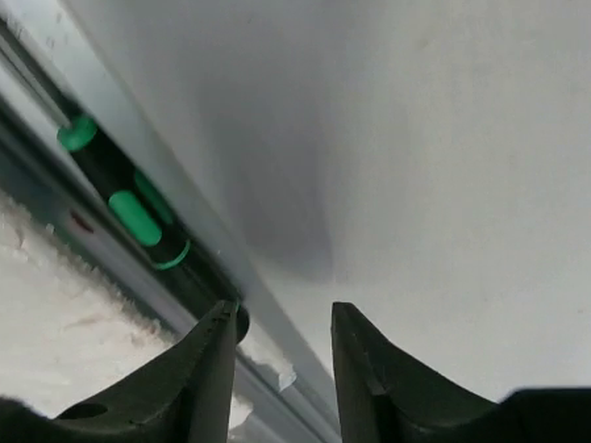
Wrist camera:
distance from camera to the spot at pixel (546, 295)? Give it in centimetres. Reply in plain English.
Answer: The camera sees the spot at pixel (546, 295) at a depth of 17.0 centimetres.
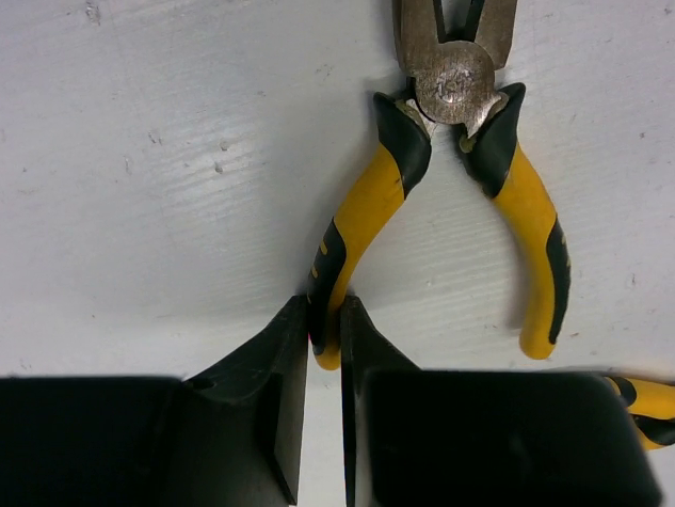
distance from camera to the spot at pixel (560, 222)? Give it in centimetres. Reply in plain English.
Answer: The camera sees the spot at pixel (560, 222) at a depth of 12.8 centimetres.
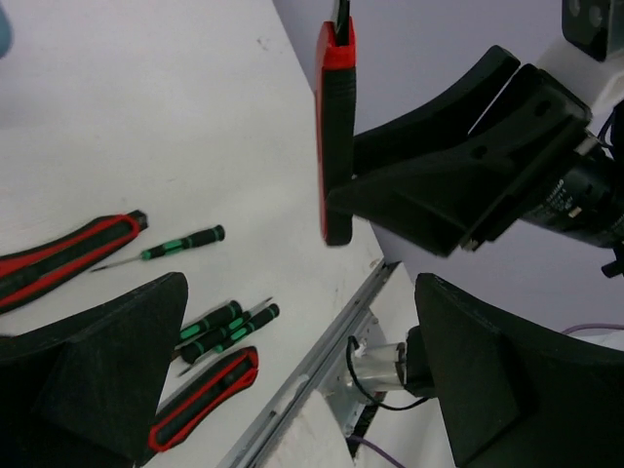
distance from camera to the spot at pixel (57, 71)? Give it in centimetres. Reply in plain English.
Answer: The camera sees the spot at pixel (57, 71) at a depth of 33.9 centimetres.
